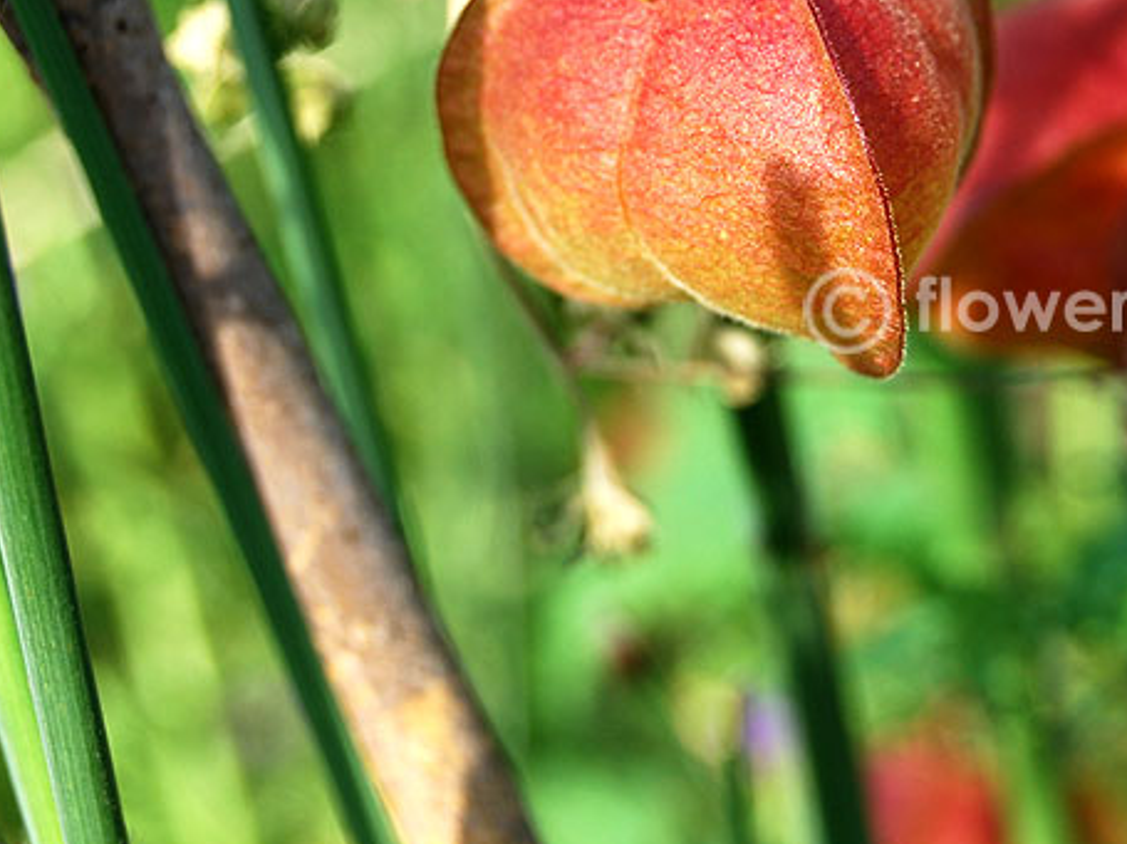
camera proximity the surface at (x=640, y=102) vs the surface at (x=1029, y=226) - The surface at (x=640, y=102).
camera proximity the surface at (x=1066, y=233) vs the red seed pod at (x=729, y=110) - The red seed pod at (x=729, y=110).
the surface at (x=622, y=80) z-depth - 16.4 centimetres.
